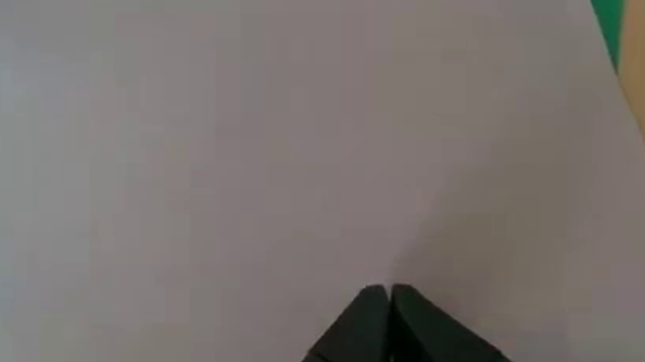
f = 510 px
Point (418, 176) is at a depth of 11.4 cm.
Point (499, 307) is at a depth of 10.1 cm.
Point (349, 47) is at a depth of 12.9 cm.
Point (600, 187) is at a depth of 11.0 cm.
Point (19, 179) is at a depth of 12.3 cm.
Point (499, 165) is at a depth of 11.3 cm.
